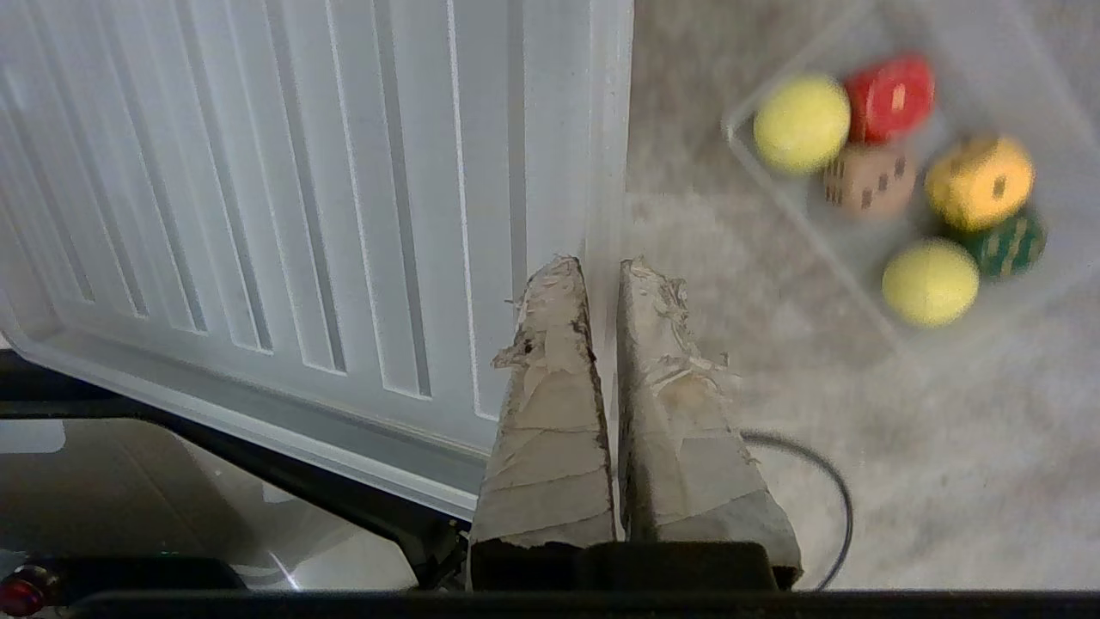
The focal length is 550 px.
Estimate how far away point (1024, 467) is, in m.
0.545
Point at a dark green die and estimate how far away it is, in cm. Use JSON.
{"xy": [1008, 242], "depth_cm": 40.4}
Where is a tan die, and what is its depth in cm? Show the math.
Position in the image: (868, 179)
Edge pixels: (868, 218), (870, 146)
Size in the image = √((870 - 868)² + (218 - 146)²) = 72 px
Real size ≈ 5.2 cm
Distance = focal length × real size / size in the image = 550 × 5.2 / 72 = 39.7 cm
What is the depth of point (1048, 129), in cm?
37.6
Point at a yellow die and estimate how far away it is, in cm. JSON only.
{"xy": [980, 181], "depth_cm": 39.0}
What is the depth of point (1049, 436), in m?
0.530
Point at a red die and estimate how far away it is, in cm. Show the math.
Position in the image: (890, 95)
Edge pixels: (876, 63), (902, 135)
Size in the image = √((902 - 876)² + (135 - 63)²) = 77 px
Real size ≈ 5.3 cm
Distance = focal length × real size / size in the image = 550 × 5.3 / 77 = 37.9 cm
